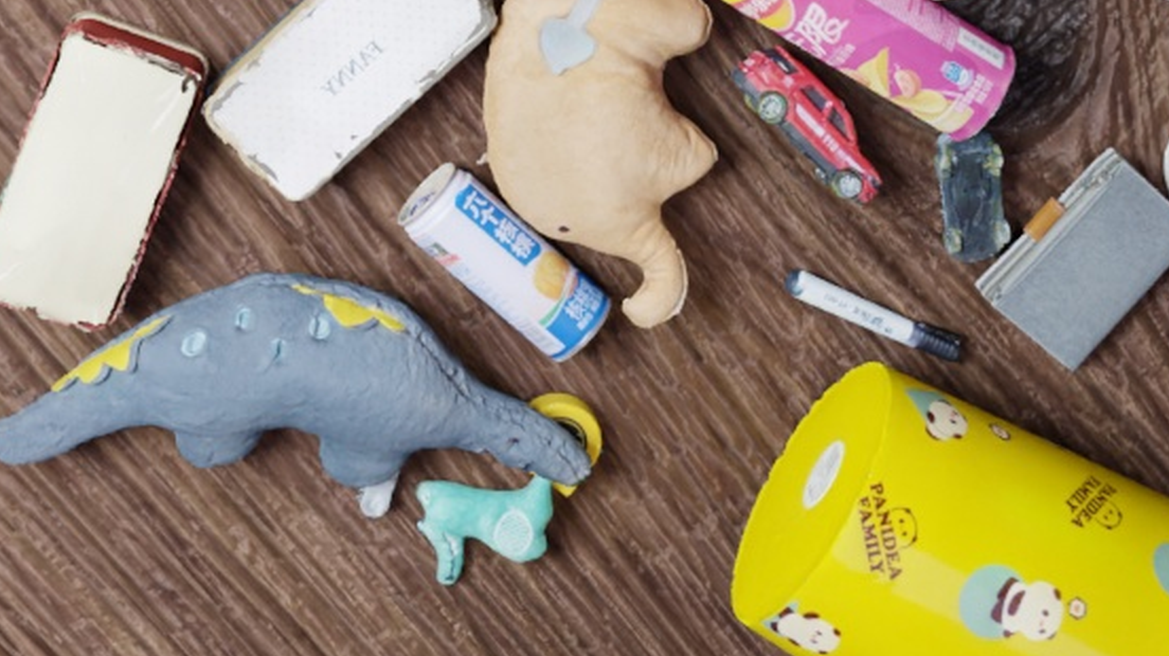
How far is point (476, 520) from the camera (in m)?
1.233
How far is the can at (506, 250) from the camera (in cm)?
119.8
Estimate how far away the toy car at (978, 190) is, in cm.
126.5
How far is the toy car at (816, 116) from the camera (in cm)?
121.9
